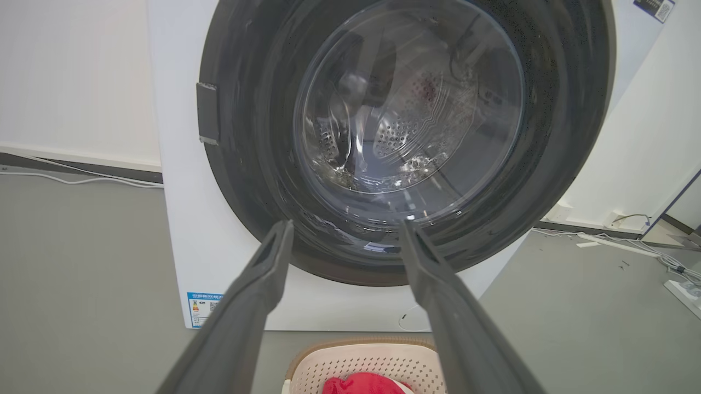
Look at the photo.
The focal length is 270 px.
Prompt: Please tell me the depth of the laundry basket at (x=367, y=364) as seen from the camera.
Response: roughly 453 mm

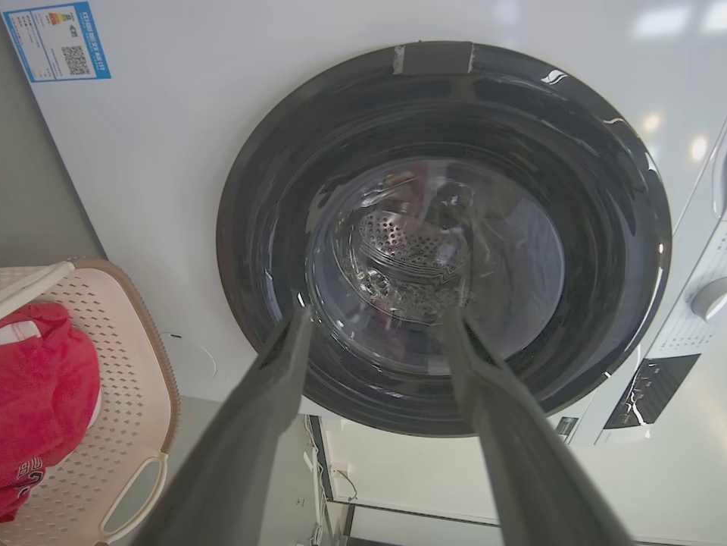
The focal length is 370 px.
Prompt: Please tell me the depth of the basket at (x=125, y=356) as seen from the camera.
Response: roughly 472 mm

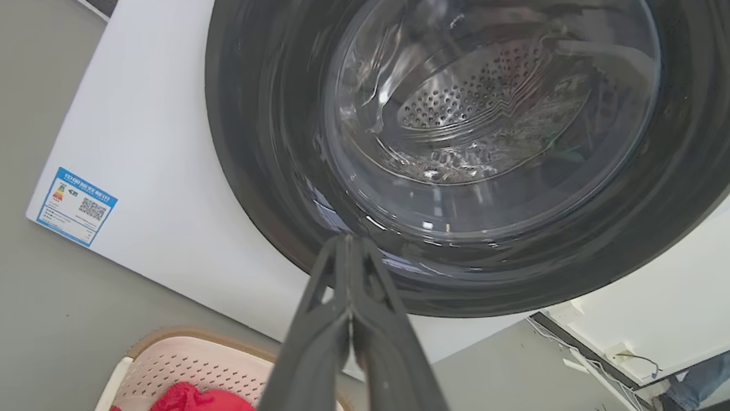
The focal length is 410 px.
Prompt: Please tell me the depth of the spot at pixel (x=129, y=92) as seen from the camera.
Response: roughly 369 mm

